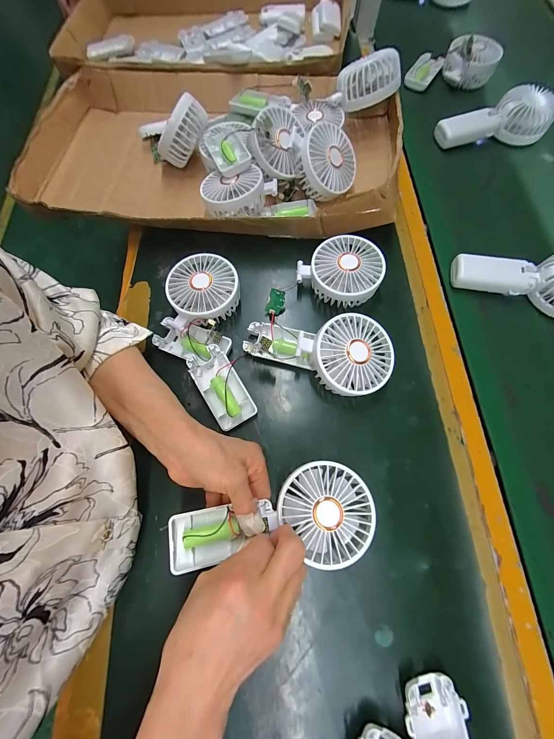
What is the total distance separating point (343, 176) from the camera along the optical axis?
0.399 meters

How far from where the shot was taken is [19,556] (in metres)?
0.186

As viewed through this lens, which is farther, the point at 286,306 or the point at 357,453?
the point at 286,306

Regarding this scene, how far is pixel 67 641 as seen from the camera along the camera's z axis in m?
0.211

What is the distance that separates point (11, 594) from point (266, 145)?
514 millimetres

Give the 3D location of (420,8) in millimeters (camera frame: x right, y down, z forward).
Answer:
(324, -817, 653)

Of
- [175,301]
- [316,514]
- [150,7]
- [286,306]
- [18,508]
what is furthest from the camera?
[150,7]

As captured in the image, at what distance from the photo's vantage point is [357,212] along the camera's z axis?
1.189 ft

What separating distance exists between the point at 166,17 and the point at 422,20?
581 millimetres

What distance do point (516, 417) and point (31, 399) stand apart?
0.494 m

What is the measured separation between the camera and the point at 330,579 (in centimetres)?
27.8

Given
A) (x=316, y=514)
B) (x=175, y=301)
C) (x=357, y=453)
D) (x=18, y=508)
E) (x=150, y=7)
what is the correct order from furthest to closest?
(x=150, y=7), (x=175, y=301), (x=357, y=453), (x=316, y=514), (x=18, y=508)

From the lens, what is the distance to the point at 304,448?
0.309 m

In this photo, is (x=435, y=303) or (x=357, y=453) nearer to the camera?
(x=357, y=453)

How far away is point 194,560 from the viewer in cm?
25.0

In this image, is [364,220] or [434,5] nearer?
[364,220]

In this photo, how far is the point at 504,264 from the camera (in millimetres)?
371

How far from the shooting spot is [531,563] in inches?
11.74

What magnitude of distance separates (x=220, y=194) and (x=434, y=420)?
38.9 cm

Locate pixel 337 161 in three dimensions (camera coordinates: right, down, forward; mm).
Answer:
(82, -283, 391)

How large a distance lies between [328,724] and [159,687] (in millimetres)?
169

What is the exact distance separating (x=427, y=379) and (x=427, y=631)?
0.797 feet

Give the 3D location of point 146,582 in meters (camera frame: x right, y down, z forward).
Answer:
(-0.129, 0.210, 0.282)
